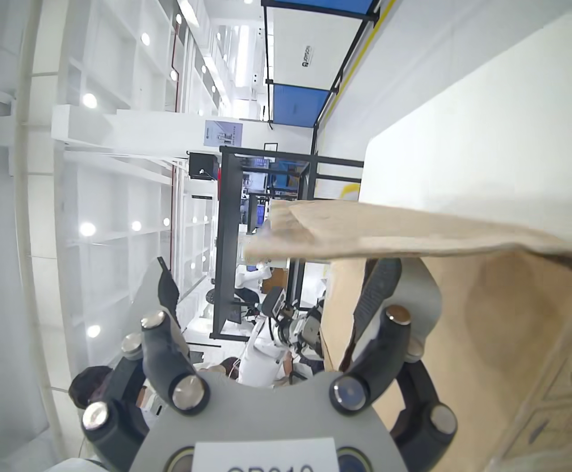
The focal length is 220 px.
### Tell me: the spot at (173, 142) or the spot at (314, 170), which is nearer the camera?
the spot at (314, 170)

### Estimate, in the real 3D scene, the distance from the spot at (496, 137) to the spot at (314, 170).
589 mm

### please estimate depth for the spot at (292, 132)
3376 mm

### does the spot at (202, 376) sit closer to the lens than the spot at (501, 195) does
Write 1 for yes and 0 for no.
1

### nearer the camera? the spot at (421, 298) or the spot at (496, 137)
the spot at (421, 298)

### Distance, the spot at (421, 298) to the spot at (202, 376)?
76 mm

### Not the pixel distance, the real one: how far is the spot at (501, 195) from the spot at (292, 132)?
3503 mm

